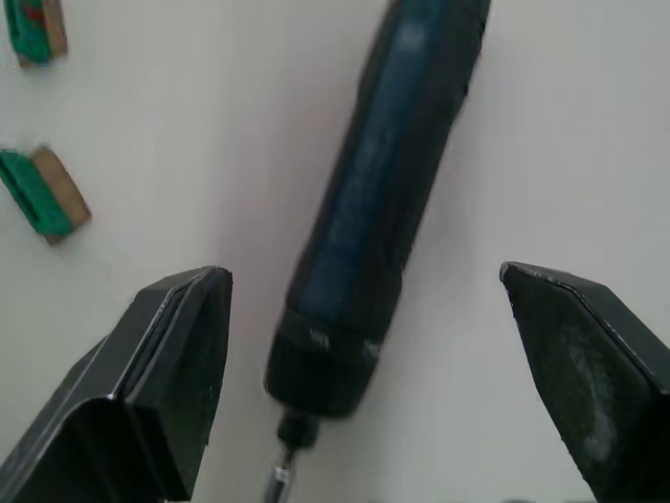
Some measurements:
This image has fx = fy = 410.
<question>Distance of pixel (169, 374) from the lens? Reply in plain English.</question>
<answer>Roughly 6.1 centimeters from the viewpoint.</answer>
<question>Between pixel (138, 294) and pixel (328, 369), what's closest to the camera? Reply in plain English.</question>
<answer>pixel (138, 294)</answer>
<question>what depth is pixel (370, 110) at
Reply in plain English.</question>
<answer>That's 12.9 centimeters.</answer>
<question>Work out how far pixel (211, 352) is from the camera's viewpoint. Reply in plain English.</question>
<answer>It's 8.1 centimeters away.</answer>
